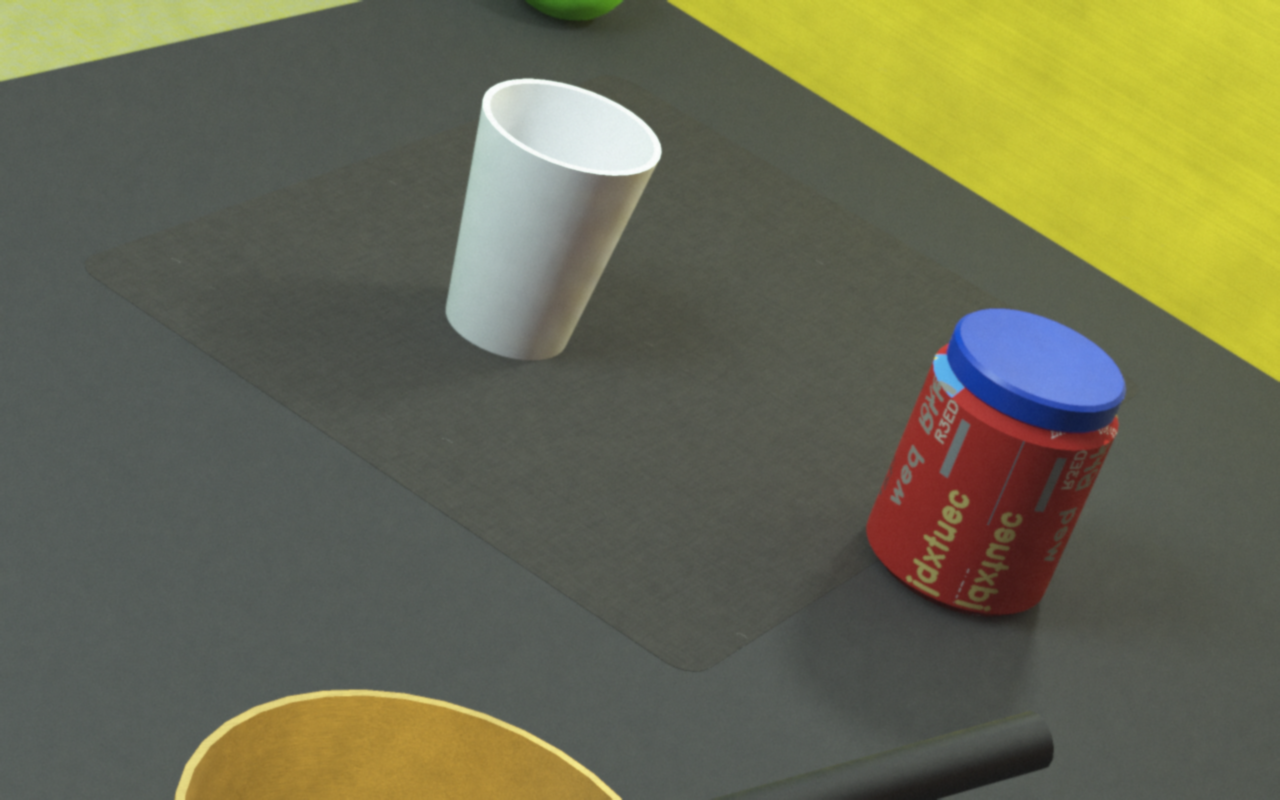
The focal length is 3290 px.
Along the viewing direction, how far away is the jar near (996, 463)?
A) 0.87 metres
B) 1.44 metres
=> B) 1.44 metres
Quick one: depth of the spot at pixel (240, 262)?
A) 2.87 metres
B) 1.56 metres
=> B) 1.56 metres
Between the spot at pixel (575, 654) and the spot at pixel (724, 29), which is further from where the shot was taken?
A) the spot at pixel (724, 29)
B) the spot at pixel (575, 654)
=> A) the spot at pixel (724, 29)
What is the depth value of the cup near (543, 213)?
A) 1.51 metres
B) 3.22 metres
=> A) 1.51 metres
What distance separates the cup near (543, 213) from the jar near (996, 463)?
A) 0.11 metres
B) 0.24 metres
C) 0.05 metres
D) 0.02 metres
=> B) 0.24 metres
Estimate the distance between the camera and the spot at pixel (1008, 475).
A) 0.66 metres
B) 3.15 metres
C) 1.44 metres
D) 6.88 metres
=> C) 1.44 metres
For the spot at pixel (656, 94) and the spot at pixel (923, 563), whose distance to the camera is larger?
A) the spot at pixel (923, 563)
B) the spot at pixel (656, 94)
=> B) the spot at pixel (656, 94)
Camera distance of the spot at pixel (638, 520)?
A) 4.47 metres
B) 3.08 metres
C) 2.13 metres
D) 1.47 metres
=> D) 1.47 metres
